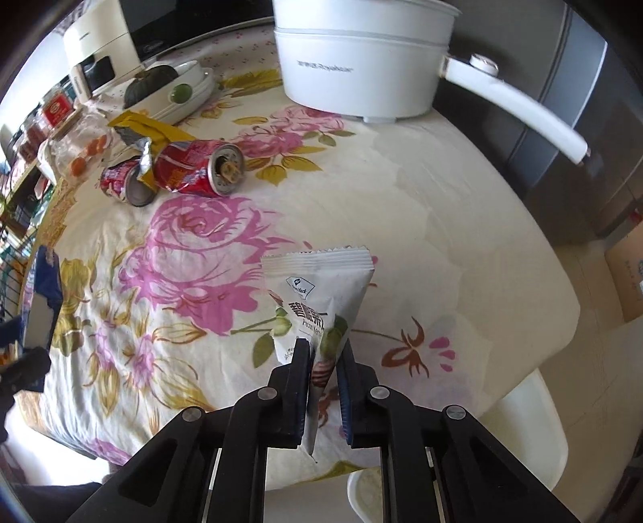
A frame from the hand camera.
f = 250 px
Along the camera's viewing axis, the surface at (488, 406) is 12.6 centimeters out.
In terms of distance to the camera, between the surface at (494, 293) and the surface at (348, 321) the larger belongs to the surface at (494, 293).
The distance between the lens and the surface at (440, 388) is 13.5 centimeters.
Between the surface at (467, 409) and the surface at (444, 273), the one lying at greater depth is the surface at (444, 273).
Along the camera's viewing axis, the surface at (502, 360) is 13.7 centimeters out.
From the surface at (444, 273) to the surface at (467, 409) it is 9.9 centimeters.
